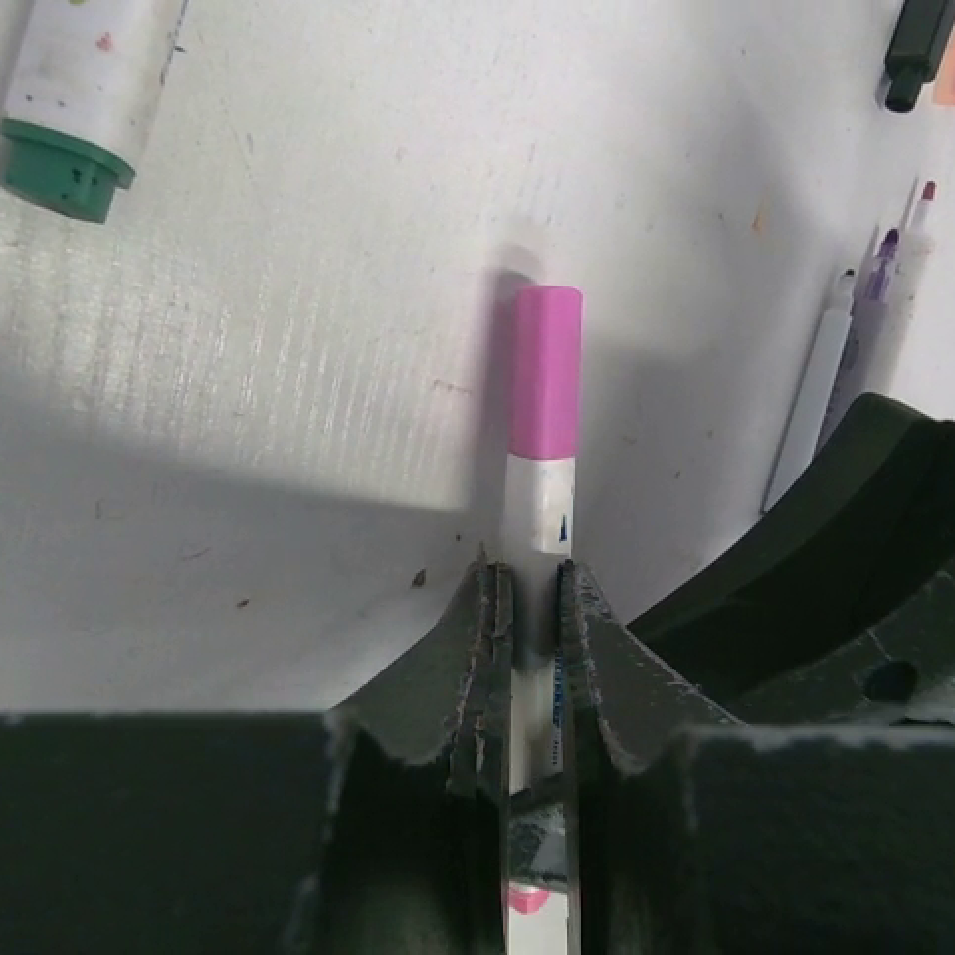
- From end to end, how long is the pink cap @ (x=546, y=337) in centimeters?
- around 3.0 cm
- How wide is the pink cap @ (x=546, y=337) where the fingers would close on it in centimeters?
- around 1.2 cm
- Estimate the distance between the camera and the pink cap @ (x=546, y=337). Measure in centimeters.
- around 13.7 cm
